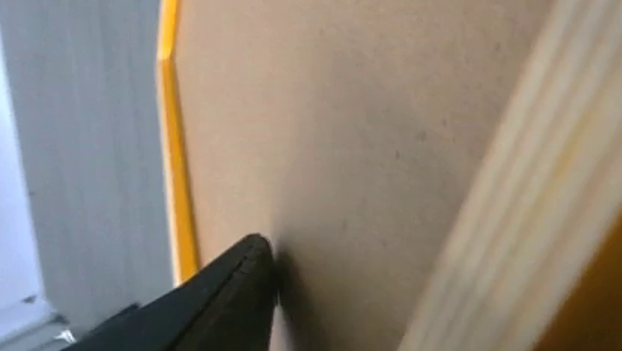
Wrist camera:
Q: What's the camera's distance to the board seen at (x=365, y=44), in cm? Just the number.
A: 11.0
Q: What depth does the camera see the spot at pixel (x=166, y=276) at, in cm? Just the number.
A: 50.9
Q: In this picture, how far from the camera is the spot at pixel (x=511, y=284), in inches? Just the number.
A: 2.4
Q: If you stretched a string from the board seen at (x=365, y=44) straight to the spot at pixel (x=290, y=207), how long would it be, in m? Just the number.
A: 0.047
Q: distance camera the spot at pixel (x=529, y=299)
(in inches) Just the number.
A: 2.3
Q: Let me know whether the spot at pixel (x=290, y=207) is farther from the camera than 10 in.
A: nope
